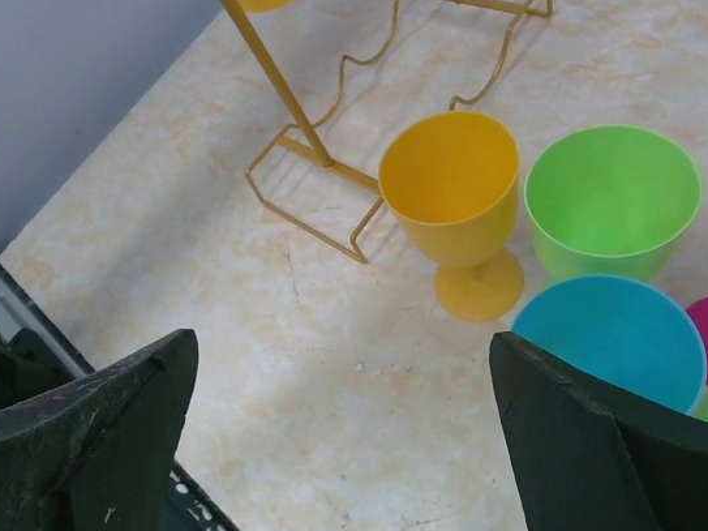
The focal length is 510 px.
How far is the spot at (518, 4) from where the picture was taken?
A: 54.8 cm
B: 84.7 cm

A

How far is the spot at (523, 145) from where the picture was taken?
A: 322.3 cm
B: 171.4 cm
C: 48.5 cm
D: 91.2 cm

C

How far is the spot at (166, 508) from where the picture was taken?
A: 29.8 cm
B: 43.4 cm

B

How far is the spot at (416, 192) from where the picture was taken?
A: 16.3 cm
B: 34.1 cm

B

